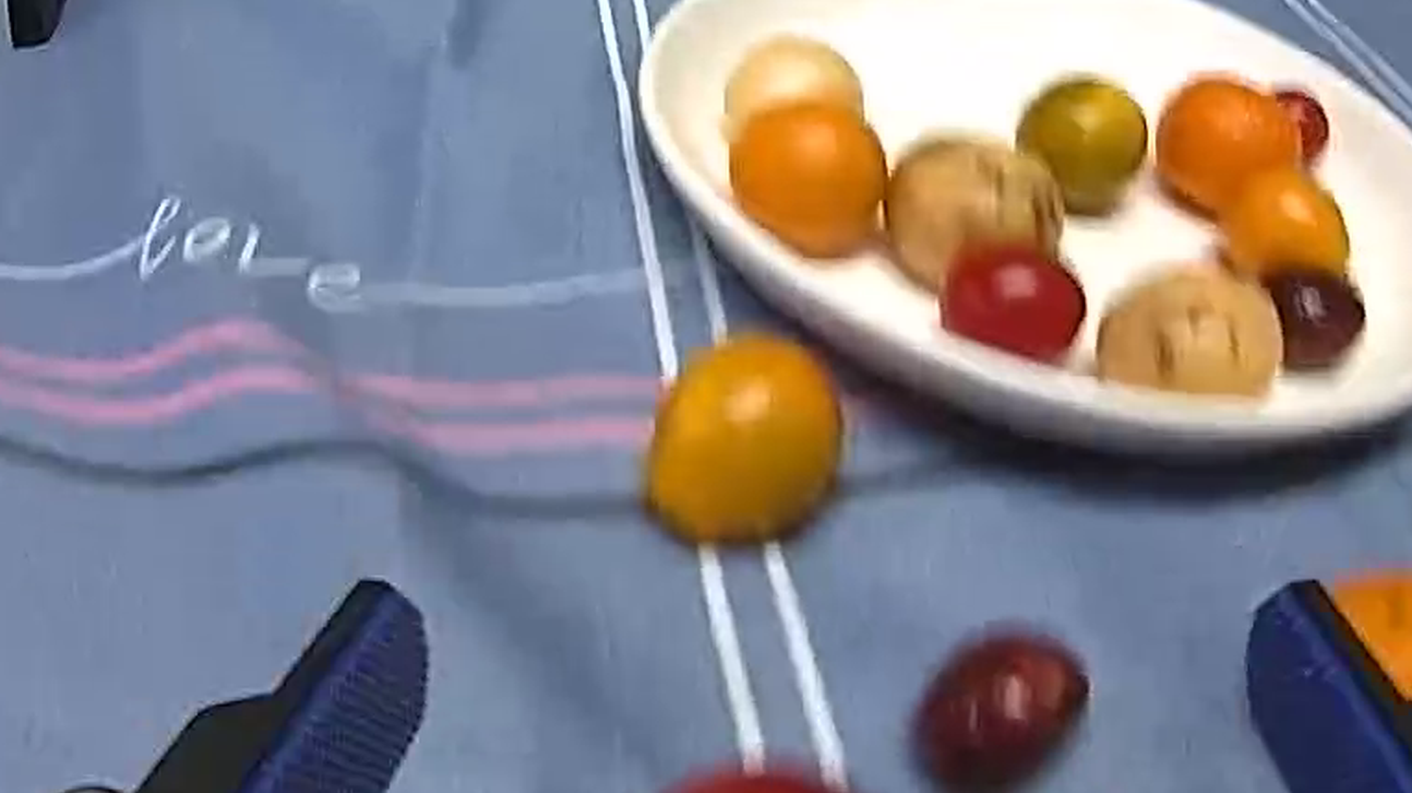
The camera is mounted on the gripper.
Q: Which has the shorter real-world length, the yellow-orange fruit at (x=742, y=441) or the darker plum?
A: the darker plum
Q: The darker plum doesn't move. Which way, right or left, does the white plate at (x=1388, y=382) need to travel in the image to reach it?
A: left
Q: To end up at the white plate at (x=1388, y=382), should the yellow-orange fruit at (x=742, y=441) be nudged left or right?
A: right
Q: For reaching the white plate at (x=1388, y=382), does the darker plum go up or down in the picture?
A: up
